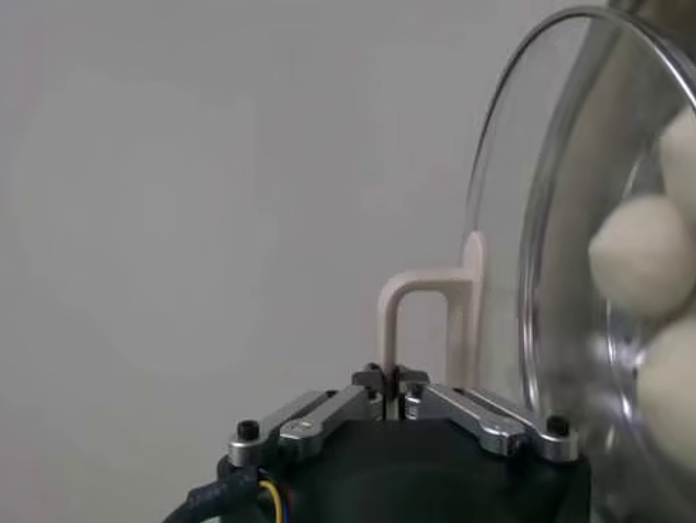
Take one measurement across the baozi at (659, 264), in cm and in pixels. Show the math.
True size ≈ 6.1 cm
Edge pixels: (604, 224), (692, 288)
Size in the image = sqrt((692 - 604)^2 + (288 - 224)^2) = 109 px
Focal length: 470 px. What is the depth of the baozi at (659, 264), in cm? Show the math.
Depth = focal length * true size / size in the image = 470 * 6.1 / 109 = 26.3 cm
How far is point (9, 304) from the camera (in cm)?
52.5
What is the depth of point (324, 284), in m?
0.542
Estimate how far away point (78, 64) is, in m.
0.508
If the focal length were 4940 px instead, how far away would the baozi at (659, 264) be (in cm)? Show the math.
Depth = focal length * true size / size in the image = 4940 * 6.1 / 109 = 276.5 cm
